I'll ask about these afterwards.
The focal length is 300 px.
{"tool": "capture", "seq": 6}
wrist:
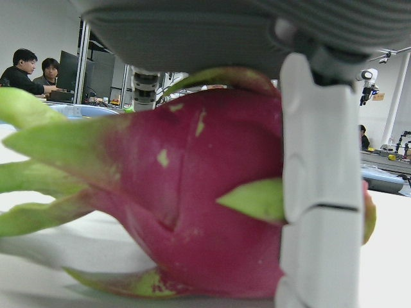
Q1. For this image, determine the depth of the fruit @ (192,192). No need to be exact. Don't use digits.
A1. ninety-eight millimetres

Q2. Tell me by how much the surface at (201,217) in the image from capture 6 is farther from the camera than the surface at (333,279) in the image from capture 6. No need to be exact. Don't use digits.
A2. twenty-nine millimetres

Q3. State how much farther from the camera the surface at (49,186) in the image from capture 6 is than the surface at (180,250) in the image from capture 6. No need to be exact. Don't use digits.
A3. twenty-nine millimetres

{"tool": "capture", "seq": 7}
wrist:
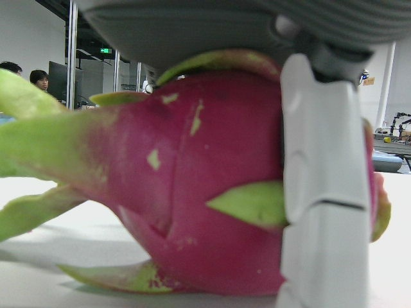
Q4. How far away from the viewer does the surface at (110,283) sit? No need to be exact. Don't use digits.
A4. one hundred thirty-one millimetres

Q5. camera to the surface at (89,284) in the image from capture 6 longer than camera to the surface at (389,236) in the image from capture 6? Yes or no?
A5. no

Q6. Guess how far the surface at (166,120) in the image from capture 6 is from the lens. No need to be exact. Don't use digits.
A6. one hundred four millimetres

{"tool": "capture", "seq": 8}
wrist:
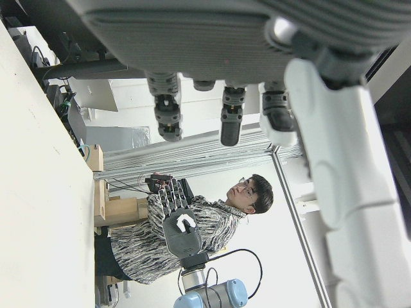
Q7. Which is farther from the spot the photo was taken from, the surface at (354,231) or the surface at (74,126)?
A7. the surface at (74,126)

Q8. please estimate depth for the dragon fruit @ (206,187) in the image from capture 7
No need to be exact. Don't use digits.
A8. ninety-one millimetres

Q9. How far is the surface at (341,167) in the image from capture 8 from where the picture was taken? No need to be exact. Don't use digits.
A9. eighty-one millimetres

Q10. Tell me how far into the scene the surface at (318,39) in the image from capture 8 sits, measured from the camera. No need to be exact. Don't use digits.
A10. seventy-seven millimetres

